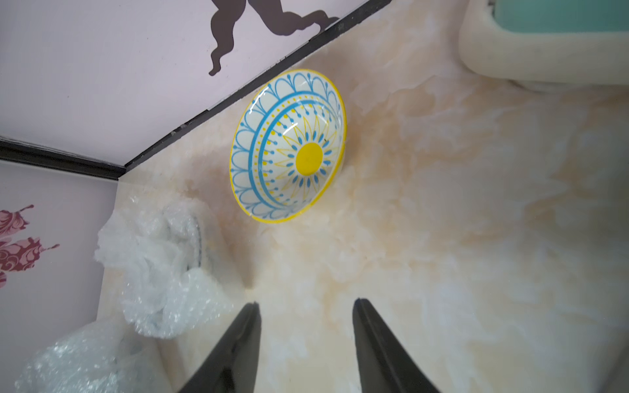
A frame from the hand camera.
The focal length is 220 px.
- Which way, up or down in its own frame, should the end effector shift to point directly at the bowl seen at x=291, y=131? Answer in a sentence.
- In the tool frame, the vertical direction toward the bowl seen at x=291, y=131 is up.
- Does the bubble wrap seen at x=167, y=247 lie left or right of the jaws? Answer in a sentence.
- The bubble wrap seen at x=167, y=247 lies to the gripper's left.
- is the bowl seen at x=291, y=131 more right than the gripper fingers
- no
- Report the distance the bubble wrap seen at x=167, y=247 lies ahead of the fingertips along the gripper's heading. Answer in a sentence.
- Along the tool axis, the bubble wrap seen at x=167, y=247 sits beyond the tool tip by 100 mm.
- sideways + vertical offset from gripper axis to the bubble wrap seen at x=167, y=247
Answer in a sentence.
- The in-plane displacement from the gripper axis to the bubble wrap seen at x=167, y=247 amounts to 134 mm to the left and 50 mm down.
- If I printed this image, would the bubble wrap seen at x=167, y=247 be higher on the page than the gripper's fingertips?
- Yes.
